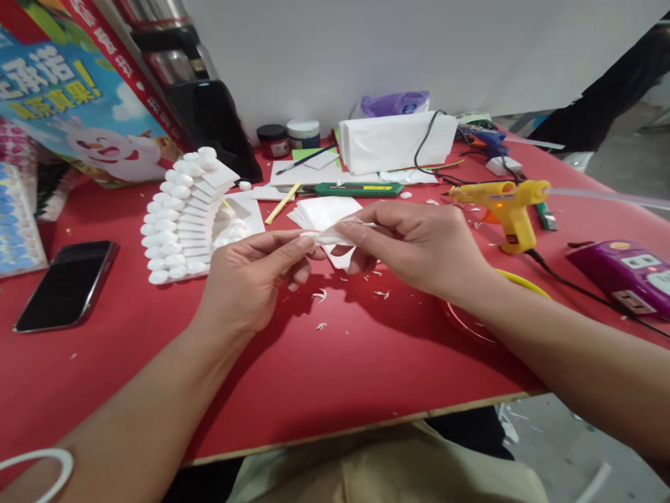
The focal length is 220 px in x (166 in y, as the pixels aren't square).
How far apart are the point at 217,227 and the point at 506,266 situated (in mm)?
380

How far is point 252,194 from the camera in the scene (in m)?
0.342

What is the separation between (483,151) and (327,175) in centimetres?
29.2

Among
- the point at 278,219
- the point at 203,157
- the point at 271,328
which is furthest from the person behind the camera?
the point at 278,219

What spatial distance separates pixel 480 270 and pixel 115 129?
0.454 metres

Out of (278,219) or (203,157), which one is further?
(278,219)

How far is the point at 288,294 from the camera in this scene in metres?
0.247

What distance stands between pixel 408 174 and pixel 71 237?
549 mm

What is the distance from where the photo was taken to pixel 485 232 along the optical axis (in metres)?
0.310

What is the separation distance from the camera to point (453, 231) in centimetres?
14.3

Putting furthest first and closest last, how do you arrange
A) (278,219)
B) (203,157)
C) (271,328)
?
1. (278,219)
2. (203,157)
3. (271,328)

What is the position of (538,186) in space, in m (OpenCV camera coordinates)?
(0.197, -0.084, 0.233)

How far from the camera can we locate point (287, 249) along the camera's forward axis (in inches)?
6.61

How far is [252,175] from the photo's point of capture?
36.7 centimetres

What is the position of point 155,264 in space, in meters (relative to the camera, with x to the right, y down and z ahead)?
(-0.214, 0.020, 0.237)

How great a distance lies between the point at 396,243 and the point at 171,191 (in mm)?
273

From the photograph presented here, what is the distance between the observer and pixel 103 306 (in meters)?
0.230

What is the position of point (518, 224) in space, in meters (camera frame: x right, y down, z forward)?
(0.205, -0.041, 0.264)

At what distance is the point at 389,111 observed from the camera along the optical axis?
0.385 metres

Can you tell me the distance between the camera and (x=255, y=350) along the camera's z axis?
0.209 m

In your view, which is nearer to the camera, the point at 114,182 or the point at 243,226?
the point at 243,226

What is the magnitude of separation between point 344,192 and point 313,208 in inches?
2.55
